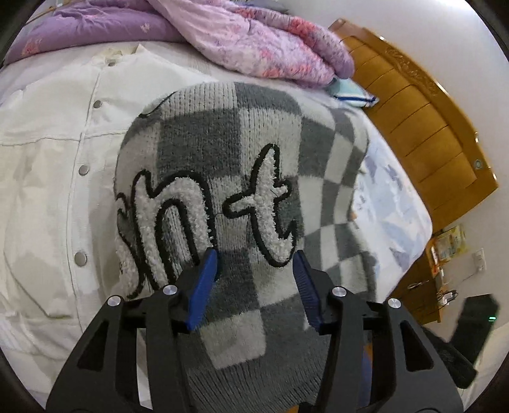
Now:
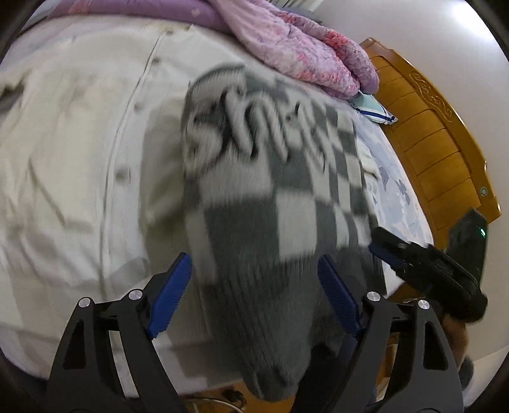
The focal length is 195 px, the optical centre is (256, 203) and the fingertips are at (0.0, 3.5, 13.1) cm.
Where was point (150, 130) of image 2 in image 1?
[97, 198]
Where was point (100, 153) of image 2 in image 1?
[56, 237]
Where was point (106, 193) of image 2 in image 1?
[72, 279]
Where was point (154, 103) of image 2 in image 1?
[98, 161]
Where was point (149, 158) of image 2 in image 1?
[100, 232]
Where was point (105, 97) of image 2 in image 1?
[52, 163]
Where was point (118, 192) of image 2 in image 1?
[80, 276]
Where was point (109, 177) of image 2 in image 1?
[70, 261]
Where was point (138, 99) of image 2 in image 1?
[81, 160]
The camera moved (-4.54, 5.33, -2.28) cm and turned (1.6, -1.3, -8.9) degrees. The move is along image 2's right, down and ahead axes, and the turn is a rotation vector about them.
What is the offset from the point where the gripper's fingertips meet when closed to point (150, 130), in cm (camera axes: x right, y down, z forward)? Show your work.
In image 1: (97, 198)
Lens distortion: too large to triangulate
Depth by eye ≈ 18.2 cm
Right of the camera ≈ -11.8 cm
Down from the camera ≈ -8.1 cm
From the fingertips = (right, down, depth) − fingertips = (-11.8, -8.1, 18.2) − (0.0, 3.5, 13.1) = (-11.8, -11.6, 5.1) cm
Between the fingers? no
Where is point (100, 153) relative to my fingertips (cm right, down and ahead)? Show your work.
In image 1: (56, 237)
Lens distortion: too large to triangulate
Depth by eye ≈ 13.3 cm
Right of the camera ≈ -14.5 cm
Down from the camera ≈ -4.7 cm
From the fingertips = (right, down, depth) − fingertips = (-14.5, -4.7, 13.3) − (0.0, 3.5, 13.1) = (-14.5, -8.2, 0.2) cm
Between the fingers? no
